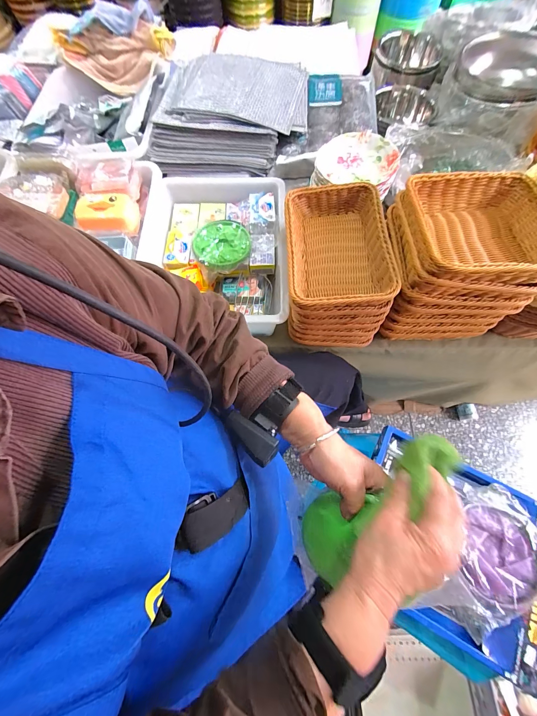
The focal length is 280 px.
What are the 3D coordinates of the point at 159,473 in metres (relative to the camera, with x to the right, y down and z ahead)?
(-0.072, 0.076, 0.186)

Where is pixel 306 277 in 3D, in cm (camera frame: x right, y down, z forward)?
(7.4, -15.7, 54.9)

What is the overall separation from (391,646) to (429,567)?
0.74 meters

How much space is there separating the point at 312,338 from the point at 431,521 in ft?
1.29

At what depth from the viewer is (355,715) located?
66.0 centimetres

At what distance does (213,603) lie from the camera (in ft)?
0.88

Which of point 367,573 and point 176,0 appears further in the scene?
point 176,0

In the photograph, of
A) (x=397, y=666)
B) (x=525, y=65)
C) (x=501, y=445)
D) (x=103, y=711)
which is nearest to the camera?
(x=103, y=711)

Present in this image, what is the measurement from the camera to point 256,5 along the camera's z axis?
144.8 centimetres

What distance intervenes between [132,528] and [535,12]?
1622mm

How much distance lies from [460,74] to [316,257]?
727 millimetres

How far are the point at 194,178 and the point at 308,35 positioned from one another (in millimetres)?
766

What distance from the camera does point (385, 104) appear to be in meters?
0.89

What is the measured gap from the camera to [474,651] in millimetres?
419

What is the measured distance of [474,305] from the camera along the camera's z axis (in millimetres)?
501

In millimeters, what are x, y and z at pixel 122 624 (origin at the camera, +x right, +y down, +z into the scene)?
(-82, 149, 157)

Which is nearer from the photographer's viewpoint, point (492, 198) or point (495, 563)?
point (495, 563)

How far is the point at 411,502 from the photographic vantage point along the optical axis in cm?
26.7

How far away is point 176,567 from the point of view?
233mm

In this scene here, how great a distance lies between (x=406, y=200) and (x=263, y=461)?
0.52m

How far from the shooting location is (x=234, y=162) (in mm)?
723

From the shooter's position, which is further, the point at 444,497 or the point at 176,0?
the point at 176,0

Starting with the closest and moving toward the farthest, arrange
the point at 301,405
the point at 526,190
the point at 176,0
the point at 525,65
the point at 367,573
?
1. the point at 367,573
2. the point at 301,405
3. the point at 526,190
4. the point at 525,65
5. the point at 176,0
